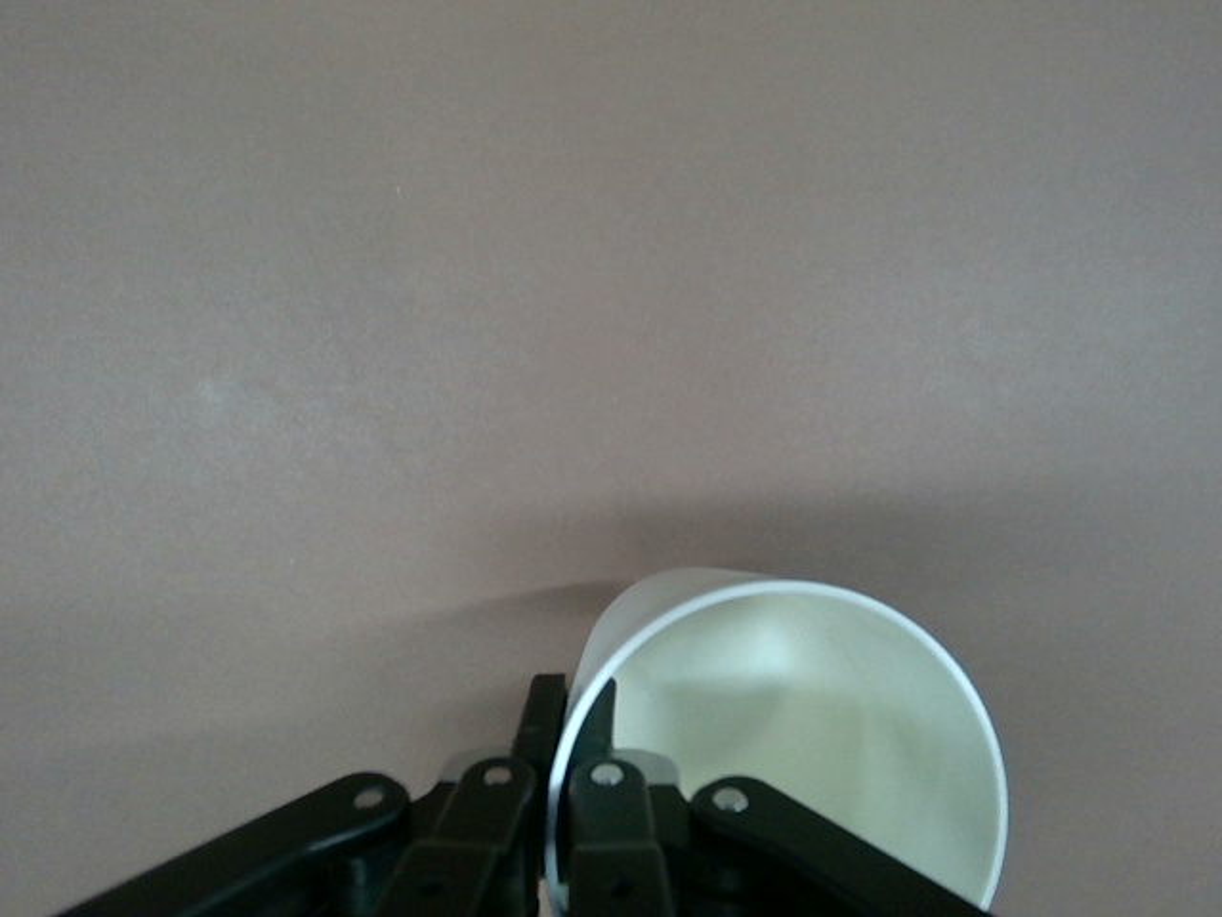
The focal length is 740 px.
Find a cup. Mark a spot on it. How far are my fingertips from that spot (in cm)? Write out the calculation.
Where the fingertips would meet: at (570, 746), depth ~ 16.4 cm
Cup: at (799, 686), depth ~ 18.7 cm
Ahead = object depth - fingertip depth = 18.7 - 16.4 = 2.3 cm
Right of the fingertips ~ 5.7 cm
Down from the fingertips ~ -0.6 cm
Total distance = sqrt(ahead**2 + right**2 + down**2) = sqrt(2.3**2 + 5.7**2 + (-0.6)**2) = 6.2 cm
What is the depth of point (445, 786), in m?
0.12
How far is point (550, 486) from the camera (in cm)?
22.3
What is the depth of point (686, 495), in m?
0.23
